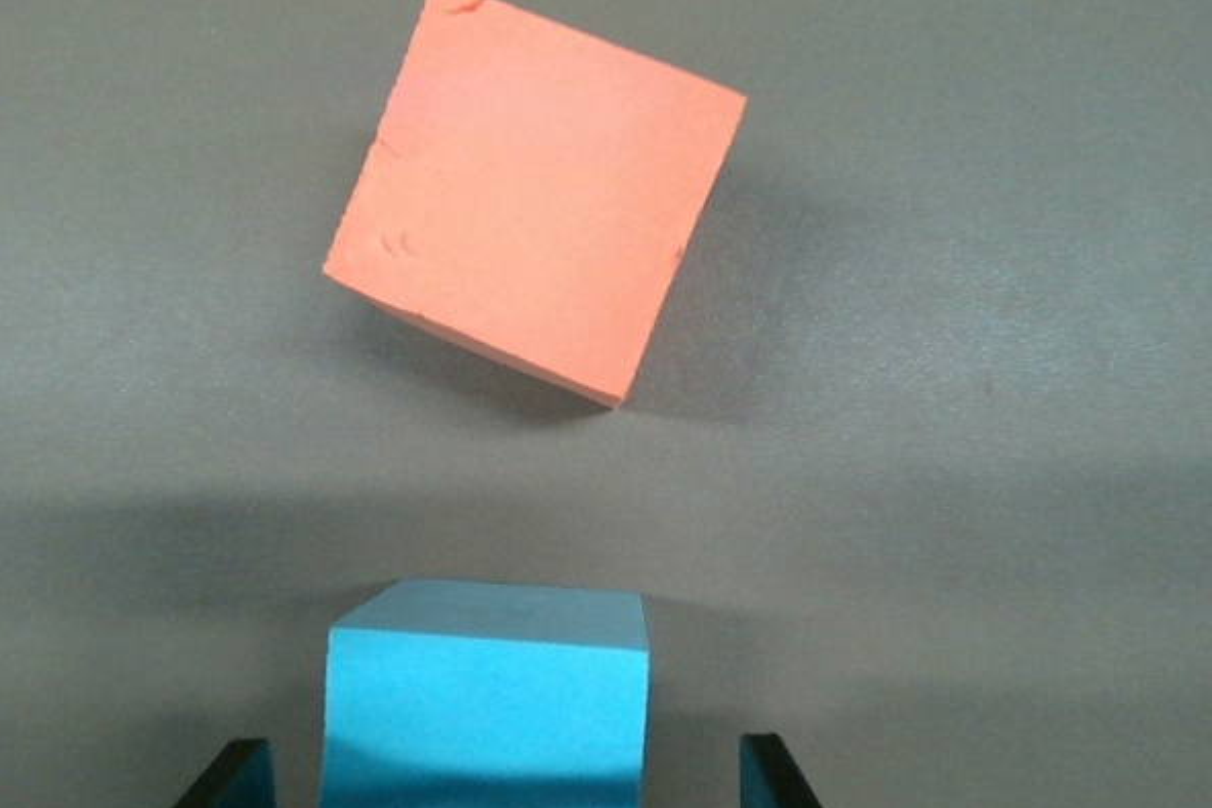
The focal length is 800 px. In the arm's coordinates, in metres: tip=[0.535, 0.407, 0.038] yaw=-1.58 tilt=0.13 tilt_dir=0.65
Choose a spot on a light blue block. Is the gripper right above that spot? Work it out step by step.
Light blue block: at (485, 733)
Spot straight below the gripper: (508, 749)
Offset right in the image ≈ -0.002 m
Offset up in the image ≈ 0.009 m
Image right, in the arm's axes = (cos(yaw), sin(yaw)) = (cos(-1.58), sin(-1.58)) = (-0.009, -1.000)
Image up, in the arm's axes = (-sin(yaw), cos(yaw)) = (1.000, -0.009)
Move = offset right × image right + offset up × image up = -0.002 × (-0.009, -1.000) + 0.009 × (1.000, -0.009) = (0.009, 0.002) m
New position = tip + move = (0.535, 0.407) + (0.009, 0.002) = (0.544, 0.409) m
Length of the move = √(0.009² + 0.002²) = 0.009 m
Lined up (within 0.02 m)? 0.009 < 0.02, so yes
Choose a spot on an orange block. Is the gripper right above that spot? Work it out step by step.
Orange block: at (544, 160)
Spot straight below the gripper: (508, 749)
Offset right in the image ≈ 0.010 m
Offset up in the image ≈ 0.114 m
Image right, in the arm's axes = (cos(yaw), sin(yaw)) = (cos(-1.58), sin(-1.58)) = (-0.009, -1.000)
Image up, in the arm's axes = (-sin(yaw), cos(yaw)) = (1.000, -0.009)
Move = offset right × image right + offset up × image up = 0.010 × (-0.009, -1.000) + 0.114 × (1.000, -0.009) = (0.114, -0.011) m
New position = tip + move = (0.535, 0.407) + (0.114, -0.011) = (0.649, 0.396) m
Length of the move = √(0.114² + (-0.011)²) = 0.115 m
Lined up (within 0.02 m)? 0.115 ≥ 0.02, so no
